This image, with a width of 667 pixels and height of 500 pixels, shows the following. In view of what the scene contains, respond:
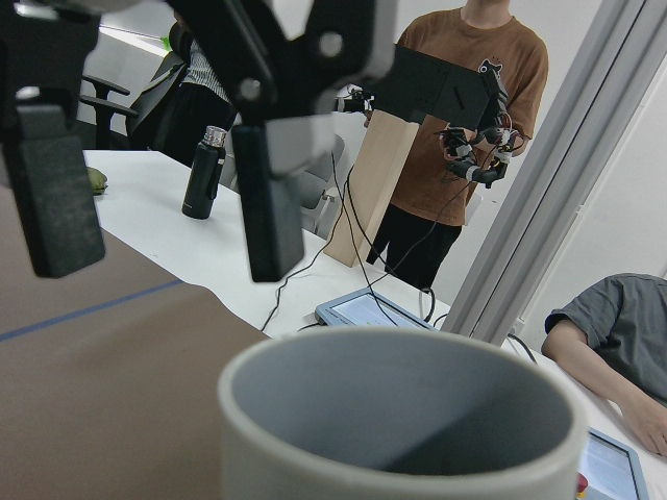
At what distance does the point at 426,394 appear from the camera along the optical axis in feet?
0.50

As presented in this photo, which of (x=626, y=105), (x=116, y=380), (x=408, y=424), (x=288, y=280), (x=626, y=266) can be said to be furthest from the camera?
(x=626, y=266)

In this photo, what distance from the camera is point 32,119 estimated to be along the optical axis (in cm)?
12.6

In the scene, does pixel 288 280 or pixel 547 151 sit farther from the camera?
pixel 288 280

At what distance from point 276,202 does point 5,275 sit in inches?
23.45

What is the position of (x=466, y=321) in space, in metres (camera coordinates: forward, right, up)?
(0.499, 0.136, -0.076)

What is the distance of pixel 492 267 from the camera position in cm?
47.8

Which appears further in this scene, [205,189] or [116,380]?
[205,189]

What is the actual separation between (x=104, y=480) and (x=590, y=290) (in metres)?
1.25

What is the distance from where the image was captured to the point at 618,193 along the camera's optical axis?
2.09 meters

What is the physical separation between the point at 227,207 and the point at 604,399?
1036mm

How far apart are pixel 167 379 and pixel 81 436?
0.11 m

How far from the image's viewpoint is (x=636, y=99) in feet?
1.32

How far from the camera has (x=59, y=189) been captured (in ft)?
0.43

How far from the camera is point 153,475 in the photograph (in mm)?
411

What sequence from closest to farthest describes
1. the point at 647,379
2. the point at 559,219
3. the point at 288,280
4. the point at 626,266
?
the point at 559,219
the point at 288,280
the point at 647,379
the point at 626,266

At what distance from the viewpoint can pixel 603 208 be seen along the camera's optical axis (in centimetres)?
212.5

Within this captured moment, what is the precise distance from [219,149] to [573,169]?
88.7cm

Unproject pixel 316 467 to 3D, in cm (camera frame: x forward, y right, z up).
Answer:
(8.7, -0.3, -3.9)

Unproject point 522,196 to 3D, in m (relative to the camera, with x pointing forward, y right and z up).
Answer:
(0.455, 0.177, 0.049)

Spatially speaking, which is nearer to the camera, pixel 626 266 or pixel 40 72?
pixel 40 72

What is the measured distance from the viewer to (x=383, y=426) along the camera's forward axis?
0.15 metres

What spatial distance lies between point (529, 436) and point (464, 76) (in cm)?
103.7
